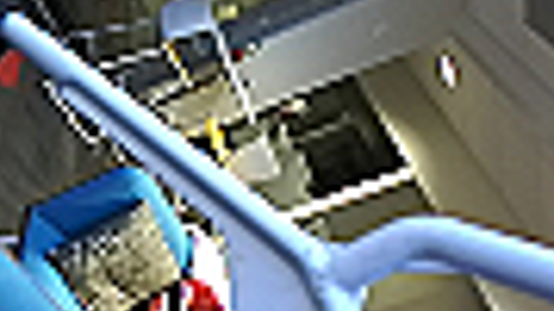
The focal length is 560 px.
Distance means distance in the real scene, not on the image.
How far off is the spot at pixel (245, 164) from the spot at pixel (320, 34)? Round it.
105 cm

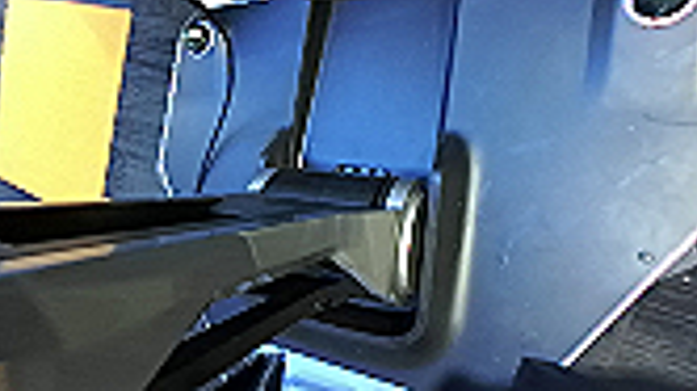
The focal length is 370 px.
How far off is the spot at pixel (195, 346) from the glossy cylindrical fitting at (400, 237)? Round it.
21 cm

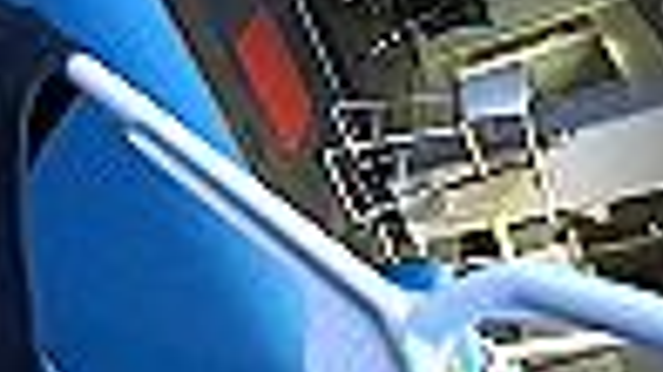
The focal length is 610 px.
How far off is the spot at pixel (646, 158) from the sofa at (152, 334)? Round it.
369 cm

